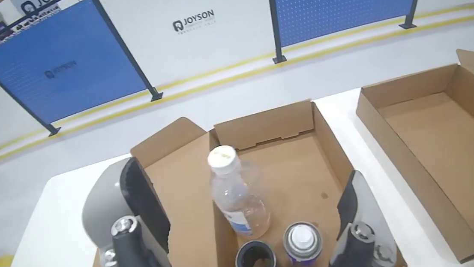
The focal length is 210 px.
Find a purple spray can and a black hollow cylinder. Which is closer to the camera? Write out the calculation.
Purple spray can: at (303, 247), depth ~ 21.7 cm
Black hollow cylinder: at (255, 263), depth ~ 30.1 cm
Compare the depths: 21.7 < 30.1
Closer to the camera: purple spray can
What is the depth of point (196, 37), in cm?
200.8
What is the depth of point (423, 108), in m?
0.410
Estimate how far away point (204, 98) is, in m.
2.101
